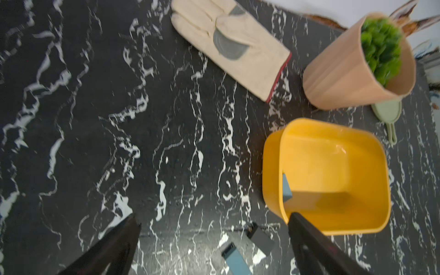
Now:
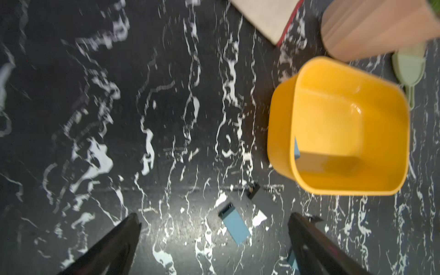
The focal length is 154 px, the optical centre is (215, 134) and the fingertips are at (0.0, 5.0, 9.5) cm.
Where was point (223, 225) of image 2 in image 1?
[226, 265]
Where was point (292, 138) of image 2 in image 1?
[280, 182]
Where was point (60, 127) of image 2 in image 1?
[94, 185]
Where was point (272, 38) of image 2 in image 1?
[262, 97]
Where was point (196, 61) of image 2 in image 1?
[200, 122]
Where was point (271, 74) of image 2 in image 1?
[262, 125]
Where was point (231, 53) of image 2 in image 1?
[228, 112]
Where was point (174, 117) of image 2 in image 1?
[183, 169]
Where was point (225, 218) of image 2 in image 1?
[228, 258]
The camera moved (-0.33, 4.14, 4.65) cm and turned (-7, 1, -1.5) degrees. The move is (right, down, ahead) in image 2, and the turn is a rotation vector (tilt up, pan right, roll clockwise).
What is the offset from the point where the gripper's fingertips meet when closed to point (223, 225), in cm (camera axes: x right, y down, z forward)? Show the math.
Match in image 1: (226, 265)
Lens distortion: small, but non-square pixels can throw off triangulation
Depth by eye ≈ 22.1 cm
Right of the camera ≈ 1.2 cm
Down from the camera ≈ 12.3 cm
Offset = (right, down, depth) - fingertips = (1.2, 12.3, 22.1) - (0.0, 5.0, 9.5) = (1.2, 7.3, 12.6) cm
If I closed now, would that point be between the fingertips? no
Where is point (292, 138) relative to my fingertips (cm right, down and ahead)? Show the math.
Match in image 1: (280, 182)
Lens distortion: small, but non-square pixels can throw off triangulation
Depth by eye ≈ 17.8 cm
Right of the camera = (x - centre x) · depth / focal length = (292 - 215) · 17.8 / 154 = 8.9 cm
Down from the camera = (y - centre y) · depth / focal length = (138 - 134) · 17.8 / 154 = 0.5 cm
Offset = (right, down, depth) - fingertips = (8.9, 0.5, 17.8) - (0.0, 5.0, 9.5) = (8.9, -4.5, 8.3) cm
If I closed now, would that point be between the fingertips? no
